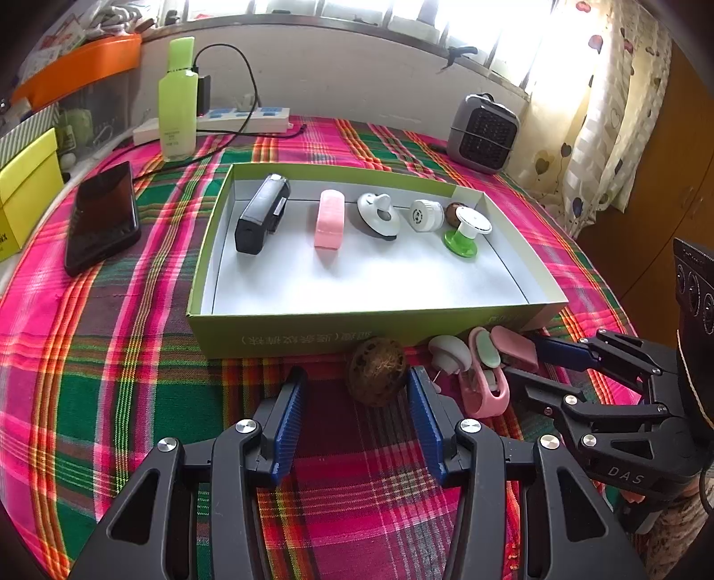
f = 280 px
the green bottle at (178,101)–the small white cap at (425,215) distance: 11in
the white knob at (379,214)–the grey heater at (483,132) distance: 13in
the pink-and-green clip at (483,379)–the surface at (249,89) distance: 24in
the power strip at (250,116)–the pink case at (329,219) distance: 11in
